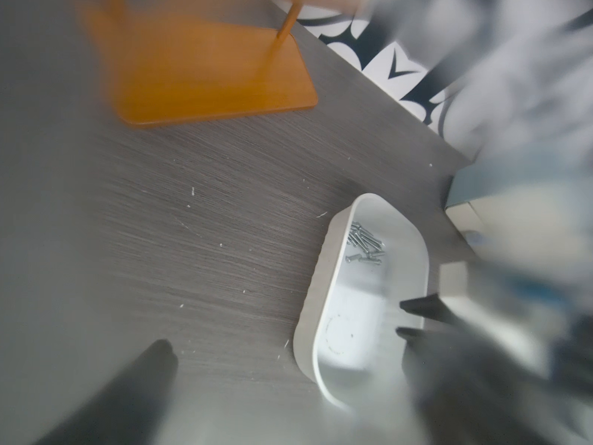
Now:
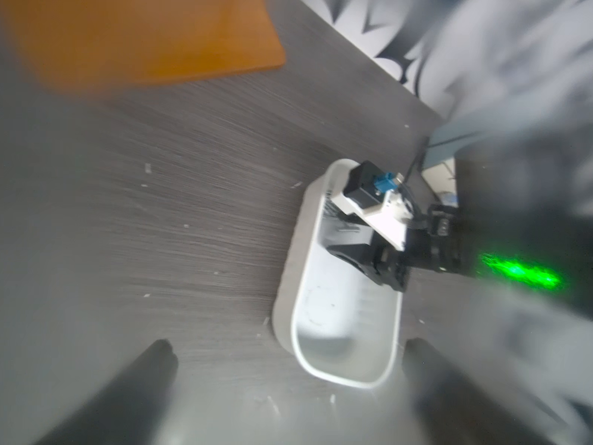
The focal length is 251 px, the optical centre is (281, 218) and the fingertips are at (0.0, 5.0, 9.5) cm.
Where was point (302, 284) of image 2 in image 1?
[324, 311]
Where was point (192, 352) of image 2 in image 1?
[216, 365]
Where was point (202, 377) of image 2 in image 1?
[221, 391]
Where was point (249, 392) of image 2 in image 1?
[265, 413]
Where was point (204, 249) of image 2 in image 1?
[235, 268]
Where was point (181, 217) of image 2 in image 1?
[217, 237]
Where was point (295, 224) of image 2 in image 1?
[319, 252]
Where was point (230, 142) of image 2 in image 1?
[264, 172]
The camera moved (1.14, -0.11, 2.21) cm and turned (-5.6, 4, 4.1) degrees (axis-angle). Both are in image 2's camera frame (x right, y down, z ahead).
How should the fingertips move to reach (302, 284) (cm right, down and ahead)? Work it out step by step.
Match in image 1: (324, 311)
Lens distortion: small
Without the rotation = (324, 311) rotated by (5.6, -4, -4.1) degrees = (311, 281)
Shift in x = 311 - 302 = 9 px, too small to triangulate
Depth by eye ≈ 25.6 cm
Right of the camera ≈ 2.2 cm
Down from the camera ≈ 6.3 cm
From the fingertips = (right, down, depth) - fingertips = (2.2, 6.3, 25.6) - (0.0, 5.0, 9.5) = (2.2, 1.3, 16.1) cm
Between the fingers? no
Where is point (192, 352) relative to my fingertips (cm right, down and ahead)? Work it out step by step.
Match in image 1: (216, 365)
Lens distortion: small
Without the rotation = (216, 365) rotated by (5.6, -4, -4.1) degrees = (210, 341)
Shift in x = 210 - 192 = 18 px
Pixels from centre = 210 - 281 = -71 px
Depth = (focal length × move right - pixels from centre × move ahead) / shift = (251 × 1.14 - (-71) × 2.21) / 18 = (286.14 - (-156.91)) / 18 = 443.05 / 18 = 24.6 cm
Right of the camera ≈ -8.8 cm
Down from the camera ≈ 12.4 cm
From the fingertips = (right, down, depth) - fingertips = (-8.8, 12.4, 24.6) - (0.0, 5.0, 9.5) = (-8.8, 7.4, 15.1) cm
Between the fingers? no
